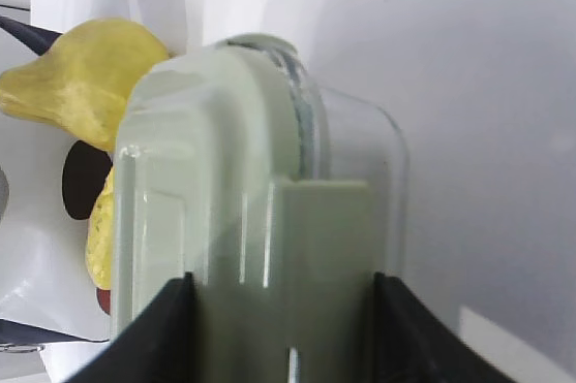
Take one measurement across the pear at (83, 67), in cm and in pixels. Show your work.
Actual size ≈ 6.8 cm
Endpoints: (50, 123), (113, 19)
Apparent size = √((113 - 50)² + (123 - 19)²) = 122 px
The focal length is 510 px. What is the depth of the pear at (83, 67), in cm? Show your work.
Distance = focal length · actual size / apparent size = 510 · 6.8 / 122 = 28.4 cm
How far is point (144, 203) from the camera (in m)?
0.138
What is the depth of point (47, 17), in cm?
65.3
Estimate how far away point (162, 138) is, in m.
0.126
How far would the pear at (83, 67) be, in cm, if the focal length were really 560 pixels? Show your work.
Distance = focal length · actual size / apparent size = 560 · 6.8 / 122 = 31.2 cm
